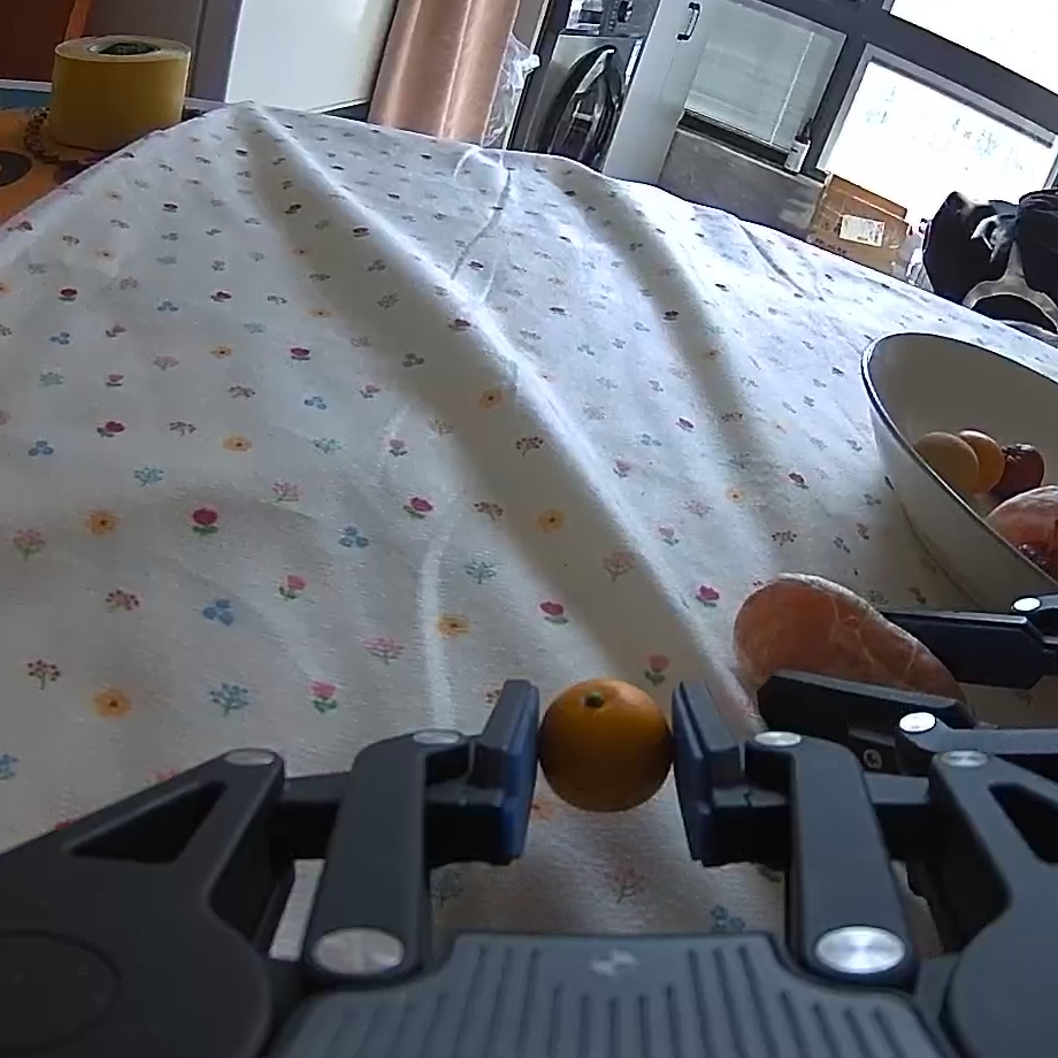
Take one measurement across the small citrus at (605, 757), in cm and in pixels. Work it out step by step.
Actual span ≈ 2.3 cm
Edges: (605, 679), (605, 812)
Apparent span = 812 − 679 = 133 px
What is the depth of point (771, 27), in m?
2.586
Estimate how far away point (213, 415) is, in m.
0.226
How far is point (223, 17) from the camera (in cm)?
77.7
